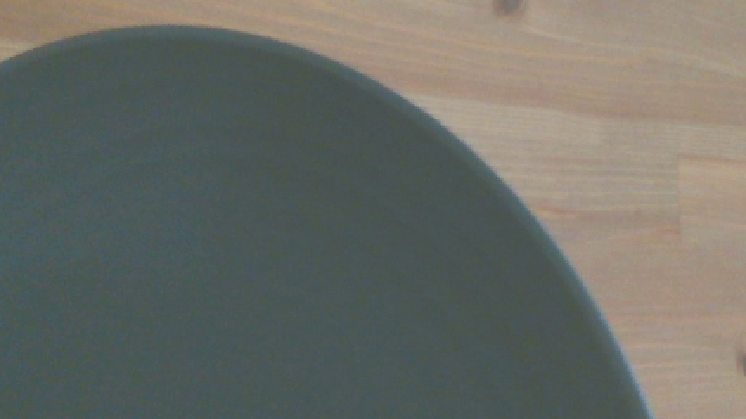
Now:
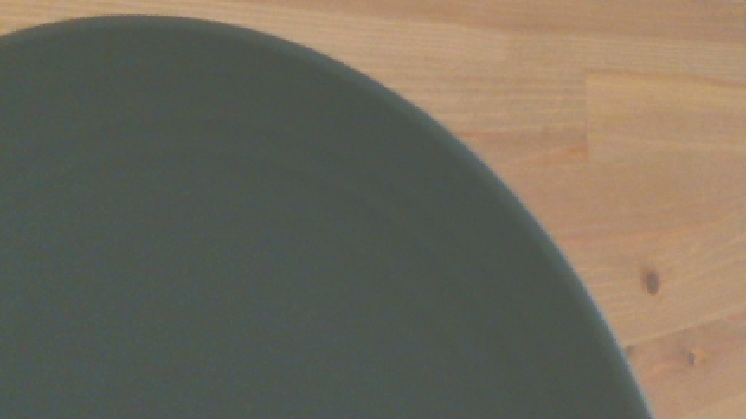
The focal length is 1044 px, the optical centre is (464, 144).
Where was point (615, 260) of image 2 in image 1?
[709, 340]
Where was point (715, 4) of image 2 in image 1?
out of view
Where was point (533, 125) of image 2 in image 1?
[627, 206]
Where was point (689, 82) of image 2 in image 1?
out of view
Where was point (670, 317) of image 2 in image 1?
out of view
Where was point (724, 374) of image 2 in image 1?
out of view
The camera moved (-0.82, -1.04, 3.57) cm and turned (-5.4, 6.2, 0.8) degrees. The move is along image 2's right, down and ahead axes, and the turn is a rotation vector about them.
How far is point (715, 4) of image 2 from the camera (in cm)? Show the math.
In image 1: out of view, so can't triangulate
Depth ≈ 61.5 cm
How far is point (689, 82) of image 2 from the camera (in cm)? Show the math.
In image 1: out of view, so can't triangulate
Depth ≈ 58.8 cm
